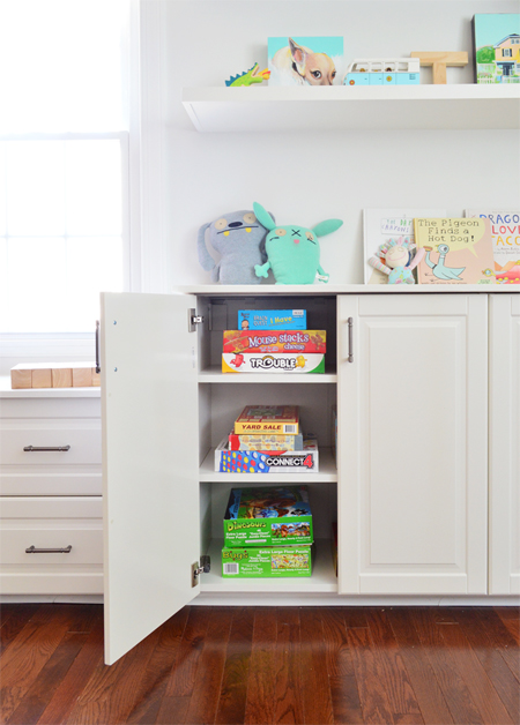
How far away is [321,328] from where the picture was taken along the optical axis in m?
2.01

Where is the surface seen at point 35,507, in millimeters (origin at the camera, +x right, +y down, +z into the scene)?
(-698, 450, 1681)

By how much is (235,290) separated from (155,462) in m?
0.55

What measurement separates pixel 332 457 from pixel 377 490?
271mm

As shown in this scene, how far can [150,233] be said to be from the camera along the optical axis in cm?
202

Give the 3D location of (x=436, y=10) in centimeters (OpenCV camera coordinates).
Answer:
(63, -126, 195)

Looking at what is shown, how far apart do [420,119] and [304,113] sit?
0.41 metres

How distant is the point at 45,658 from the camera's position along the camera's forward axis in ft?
4.85

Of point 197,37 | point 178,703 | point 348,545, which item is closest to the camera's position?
point 178,703

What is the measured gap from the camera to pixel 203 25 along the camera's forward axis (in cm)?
197

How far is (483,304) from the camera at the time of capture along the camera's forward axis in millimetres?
1568

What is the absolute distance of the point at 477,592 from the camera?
1.60m

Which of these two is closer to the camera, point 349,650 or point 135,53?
point 349,650

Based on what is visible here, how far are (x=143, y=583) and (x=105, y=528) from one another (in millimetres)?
230

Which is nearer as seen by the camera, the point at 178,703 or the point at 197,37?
the point at 178,703

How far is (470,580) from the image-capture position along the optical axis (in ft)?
5.25

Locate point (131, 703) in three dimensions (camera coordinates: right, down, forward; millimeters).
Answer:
(-307, 814, 1291)

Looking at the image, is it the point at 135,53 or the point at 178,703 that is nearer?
the point at 178,703

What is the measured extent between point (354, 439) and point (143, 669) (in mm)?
839

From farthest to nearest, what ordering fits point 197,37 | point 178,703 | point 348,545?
point 197,37, point 348,545, point 178,703

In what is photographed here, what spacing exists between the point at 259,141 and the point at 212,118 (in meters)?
0.21

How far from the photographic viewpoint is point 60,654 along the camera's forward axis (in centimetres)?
150

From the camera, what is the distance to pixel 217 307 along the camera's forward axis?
6.61 feet
